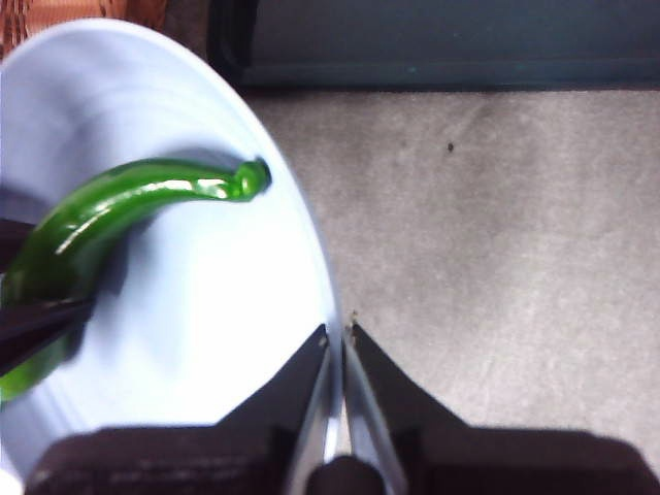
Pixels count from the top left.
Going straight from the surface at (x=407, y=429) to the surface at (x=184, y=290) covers five inches.
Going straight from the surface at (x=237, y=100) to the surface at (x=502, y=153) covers five inches.
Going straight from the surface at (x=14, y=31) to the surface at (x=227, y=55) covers eight inches.
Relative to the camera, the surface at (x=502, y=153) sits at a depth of eight inches.
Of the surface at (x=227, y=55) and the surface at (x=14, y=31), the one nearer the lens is the surface at (x=227, y=55).
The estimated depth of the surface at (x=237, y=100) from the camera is five inches.
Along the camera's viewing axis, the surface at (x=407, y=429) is three inches out.
